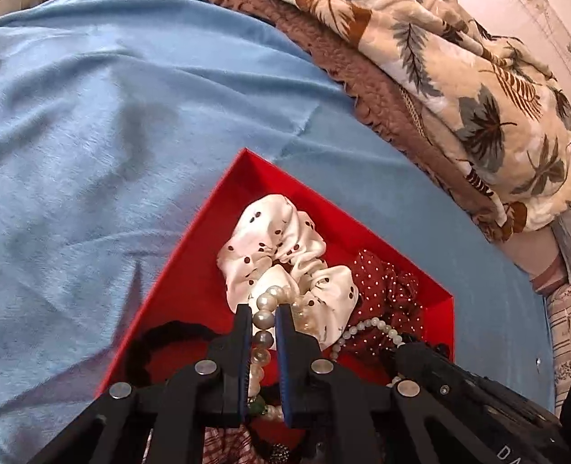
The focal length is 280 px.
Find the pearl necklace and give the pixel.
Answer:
(261, 336)

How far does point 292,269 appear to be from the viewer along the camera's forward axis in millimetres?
162

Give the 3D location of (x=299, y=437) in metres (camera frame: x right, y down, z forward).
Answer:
(0.011, 0.121, 0.132)

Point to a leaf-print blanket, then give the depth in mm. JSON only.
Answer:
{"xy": [447, 72], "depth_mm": 308}

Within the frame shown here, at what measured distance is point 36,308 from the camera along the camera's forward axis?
0.319 ft

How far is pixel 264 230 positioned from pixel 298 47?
341mm

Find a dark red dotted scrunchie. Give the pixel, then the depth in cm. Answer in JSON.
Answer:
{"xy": [384, 294], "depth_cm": 18.3}

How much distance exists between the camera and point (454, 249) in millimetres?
355

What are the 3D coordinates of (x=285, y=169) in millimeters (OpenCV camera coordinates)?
(0, -55, 242)

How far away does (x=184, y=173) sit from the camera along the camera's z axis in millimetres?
187

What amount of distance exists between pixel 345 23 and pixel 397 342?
0.389 metres

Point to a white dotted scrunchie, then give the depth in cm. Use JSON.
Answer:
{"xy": [279, 249], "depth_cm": 15.9}

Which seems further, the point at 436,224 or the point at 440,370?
the point at 436,224

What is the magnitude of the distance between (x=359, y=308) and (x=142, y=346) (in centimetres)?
13.1

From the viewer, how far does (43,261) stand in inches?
4.35

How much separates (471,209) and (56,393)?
0.624m

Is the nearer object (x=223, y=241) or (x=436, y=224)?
(x=223, y=241)

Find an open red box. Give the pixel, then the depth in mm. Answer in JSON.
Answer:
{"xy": [194, 262], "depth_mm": 150}

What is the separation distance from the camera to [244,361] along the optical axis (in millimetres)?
80

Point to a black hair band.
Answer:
[145, 344]

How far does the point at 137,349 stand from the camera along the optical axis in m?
0.110

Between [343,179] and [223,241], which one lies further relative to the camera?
[343,179]

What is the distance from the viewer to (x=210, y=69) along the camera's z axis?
0.826 feet
